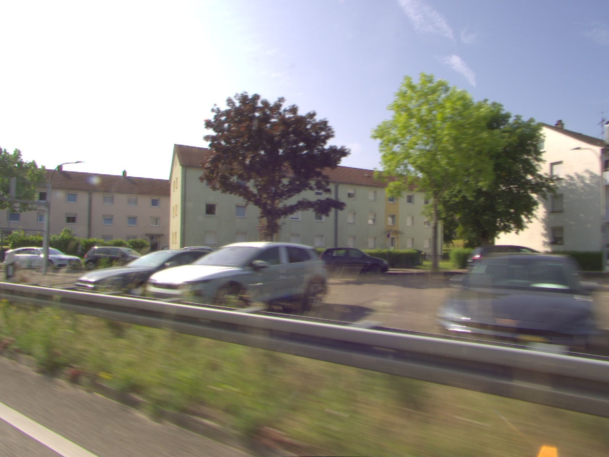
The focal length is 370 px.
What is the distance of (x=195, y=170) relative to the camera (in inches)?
1381

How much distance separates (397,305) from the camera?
9701 millimetres

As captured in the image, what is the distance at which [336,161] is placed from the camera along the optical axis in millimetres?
21425

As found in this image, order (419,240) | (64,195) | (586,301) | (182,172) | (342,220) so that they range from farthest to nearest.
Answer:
(64,195) > (419,240) > (342,220) > (182,172) > (586,301)

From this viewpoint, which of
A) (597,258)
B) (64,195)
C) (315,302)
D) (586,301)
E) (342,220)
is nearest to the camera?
(586,301)

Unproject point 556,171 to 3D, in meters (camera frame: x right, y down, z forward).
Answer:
(21.93, -4.78, 31.41)

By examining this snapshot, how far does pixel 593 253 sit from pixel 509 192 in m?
7.28

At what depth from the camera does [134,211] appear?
174 ft

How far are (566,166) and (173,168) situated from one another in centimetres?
3800

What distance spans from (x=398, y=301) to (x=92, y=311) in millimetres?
7703

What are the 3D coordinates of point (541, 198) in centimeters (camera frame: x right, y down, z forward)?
(2122, -258, 3244)

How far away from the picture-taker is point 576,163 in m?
29.8

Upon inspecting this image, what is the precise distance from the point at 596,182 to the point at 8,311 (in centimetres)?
3590

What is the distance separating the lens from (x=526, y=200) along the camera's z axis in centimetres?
2699

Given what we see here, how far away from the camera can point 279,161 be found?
19431 mm

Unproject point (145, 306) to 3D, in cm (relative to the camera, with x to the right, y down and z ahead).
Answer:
(-180, 86, 433)

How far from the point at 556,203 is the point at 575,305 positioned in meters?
33.3

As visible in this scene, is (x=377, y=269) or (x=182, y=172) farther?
(x=182, y=172)

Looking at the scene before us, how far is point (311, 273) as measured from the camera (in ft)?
29.8

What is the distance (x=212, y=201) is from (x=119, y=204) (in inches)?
922

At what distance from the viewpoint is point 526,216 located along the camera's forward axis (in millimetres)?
29915

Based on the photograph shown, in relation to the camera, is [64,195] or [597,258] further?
[64,195]
